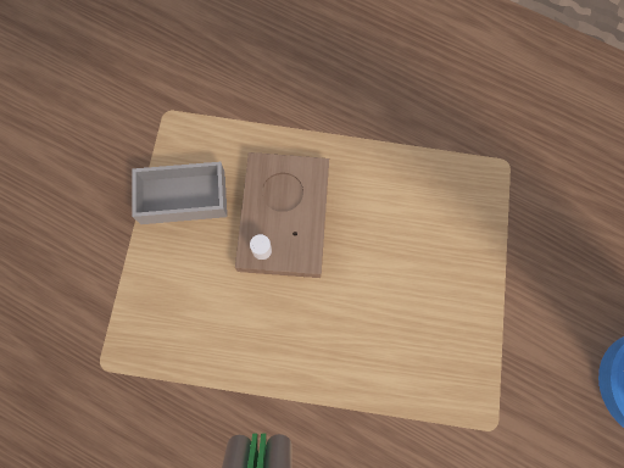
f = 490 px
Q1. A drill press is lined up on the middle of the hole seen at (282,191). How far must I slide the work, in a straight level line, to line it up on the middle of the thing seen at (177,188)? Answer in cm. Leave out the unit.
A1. 9.3

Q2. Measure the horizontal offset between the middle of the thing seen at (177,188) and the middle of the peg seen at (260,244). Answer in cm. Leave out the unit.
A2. 9.4

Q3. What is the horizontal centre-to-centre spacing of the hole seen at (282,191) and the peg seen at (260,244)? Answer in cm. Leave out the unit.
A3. 5.7

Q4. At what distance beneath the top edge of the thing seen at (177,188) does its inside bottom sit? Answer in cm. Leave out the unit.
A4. 2.1

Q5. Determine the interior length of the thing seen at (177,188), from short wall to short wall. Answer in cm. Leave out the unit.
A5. 7.3

